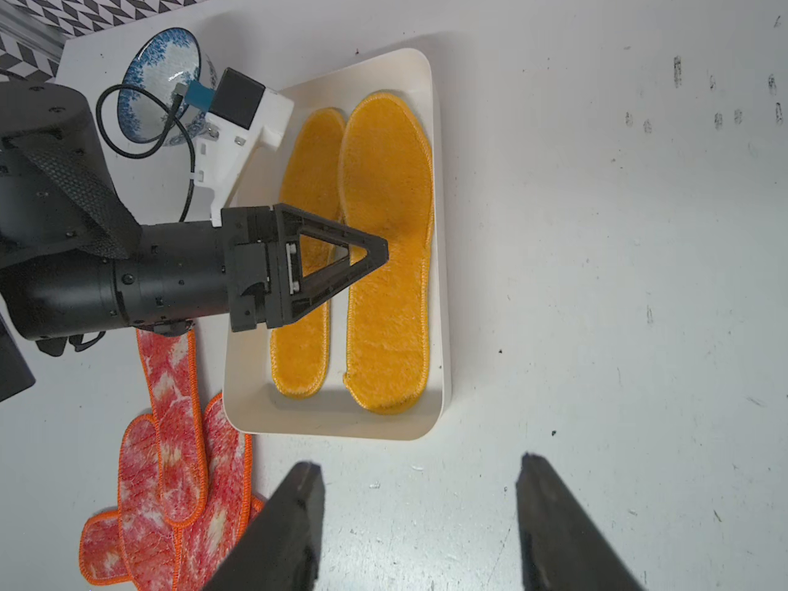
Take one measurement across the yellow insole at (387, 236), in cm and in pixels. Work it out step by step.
Physical size ≈ 24.5 cm
Edges: (383, 92), (392, 413)
Size in the image = √((392 − 383)² + (413 − 92)²) = 321 px
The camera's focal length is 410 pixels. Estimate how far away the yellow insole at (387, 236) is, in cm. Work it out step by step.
Depth = focal length × physical size ÷ size in the image = 410 × 24.5 ÷ 321 = 31.3 cm
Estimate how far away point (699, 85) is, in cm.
27.6
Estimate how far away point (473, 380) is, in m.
0.292
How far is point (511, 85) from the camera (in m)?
0.328
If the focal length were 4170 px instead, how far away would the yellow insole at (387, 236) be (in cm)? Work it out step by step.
Depth = focal length × physical size ÷ size in the image = 4170 × 24.5 ÷ 321 = 318.3 cm
